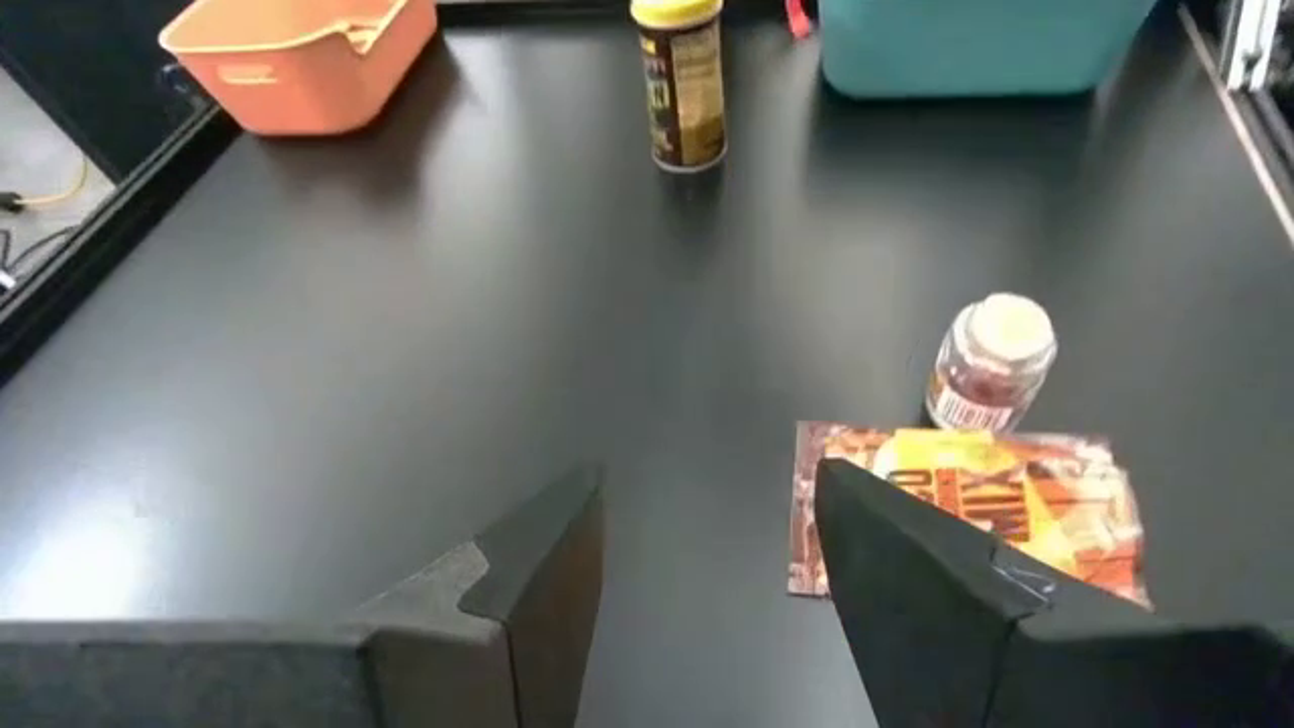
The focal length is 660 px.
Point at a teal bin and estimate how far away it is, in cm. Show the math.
Position in the image: (971, 41)
Edges: (821, 49), (1127, 49)
Size in pixels = 1127 - 821 = 306 px
Real size: about 17.9 cm
Distance = focal length * real size / size in pixels = 660 * 17.9 / 306 = 38.6 cm
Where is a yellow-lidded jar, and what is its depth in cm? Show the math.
Position in the image: (680, 81)
Edges: (645, 87), (722, 85)
Size in pixels = sqrt((722 - 645)^2 + (87 - 85)^2) = 77 px
Real size: about 4.6 cm
Distance = focal length * real size / size in pixels = 660 * 4.6 / 77 = 39.4 cm
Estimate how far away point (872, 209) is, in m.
0.38
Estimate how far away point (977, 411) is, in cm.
27.0
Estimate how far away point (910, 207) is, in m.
0.38
